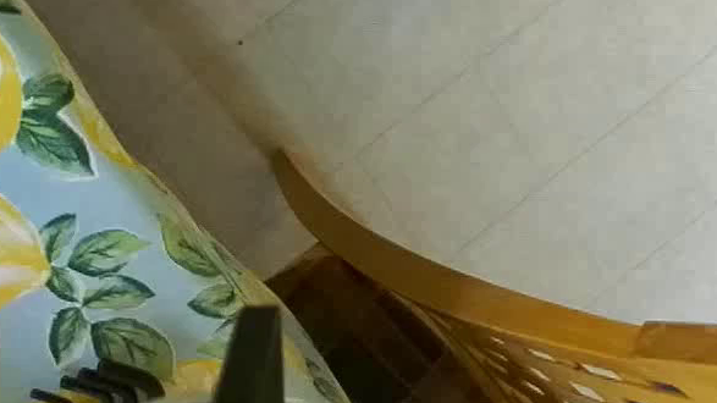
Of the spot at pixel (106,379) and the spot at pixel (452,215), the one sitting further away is the spot at pixel (452,215).
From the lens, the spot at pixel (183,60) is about 1285 mm away.
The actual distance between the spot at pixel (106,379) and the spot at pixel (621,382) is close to 321 mm.
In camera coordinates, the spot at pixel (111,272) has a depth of 504 mm.
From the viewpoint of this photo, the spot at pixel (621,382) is 575 mm away.
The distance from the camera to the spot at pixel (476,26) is 1417 mm.
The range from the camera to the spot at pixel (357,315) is 912 mm.
